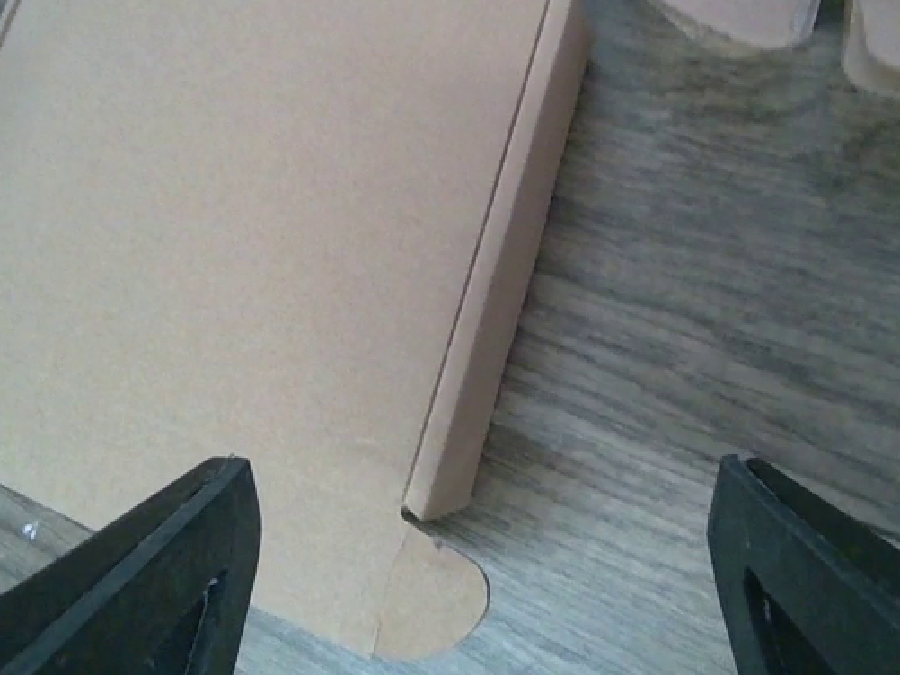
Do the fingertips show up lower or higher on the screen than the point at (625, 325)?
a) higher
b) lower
b
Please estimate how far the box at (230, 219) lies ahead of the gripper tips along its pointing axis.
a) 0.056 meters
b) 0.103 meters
b
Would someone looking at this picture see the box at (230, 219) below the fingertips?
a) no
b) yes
a
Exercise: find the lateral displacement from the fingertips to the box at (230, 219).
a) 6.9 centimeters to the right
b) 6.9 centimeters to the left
b
